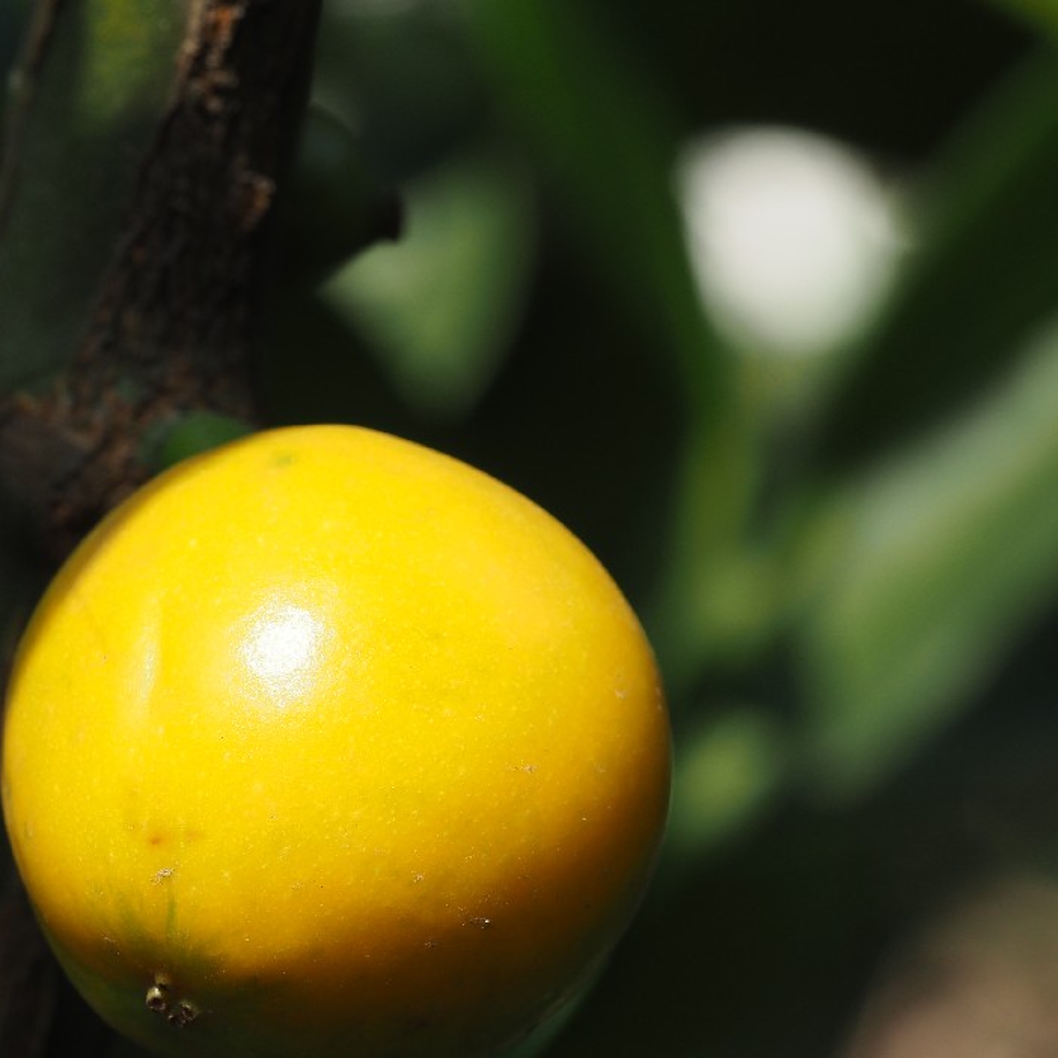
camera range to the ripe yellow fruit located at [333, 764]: 10.8 cm
